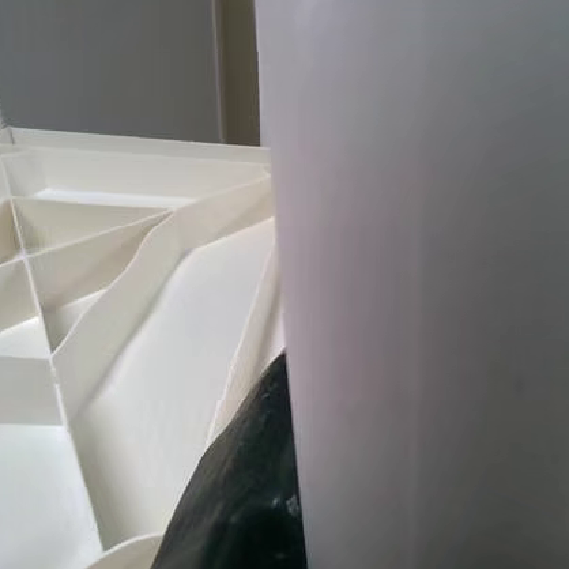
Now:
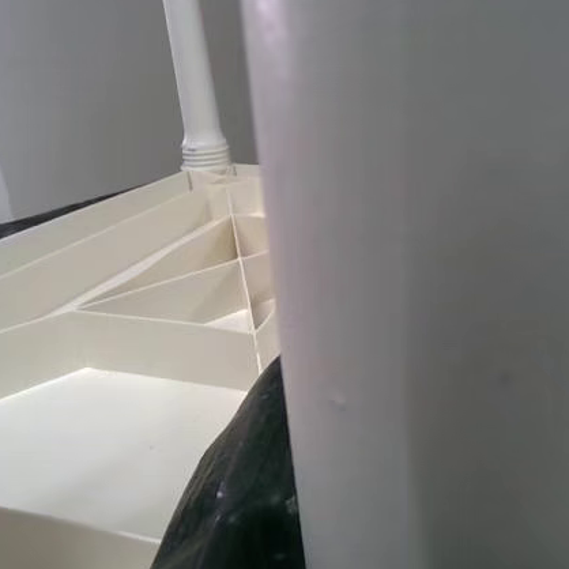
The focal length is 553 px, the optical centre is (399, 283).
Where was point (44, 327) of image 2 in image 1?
out of view
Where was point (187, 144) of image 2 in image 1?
out of view
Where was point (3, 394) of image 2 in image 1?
out of view
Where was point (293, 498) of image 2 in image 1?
on the gripper
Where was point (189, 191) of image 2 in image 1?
out of view
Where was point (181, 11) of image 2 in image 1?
out of view
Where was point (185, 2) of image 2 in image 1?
out of view
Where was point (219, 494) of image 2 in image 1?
on the gripper
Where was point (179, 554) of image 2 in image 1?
on the gripper
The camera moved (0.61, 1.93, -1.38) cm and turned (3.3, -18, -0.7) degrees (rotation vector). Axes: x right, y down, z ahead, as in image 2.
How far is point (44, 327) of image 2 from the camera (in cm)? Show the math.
In image 1: out of view, so can't triangulate
Estimated depth ~ 28.9 cm
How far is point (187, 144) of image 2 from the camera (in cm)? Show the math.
In image 1: out of view, so can't triangulate
Estimated depth ~ 49.9 cm
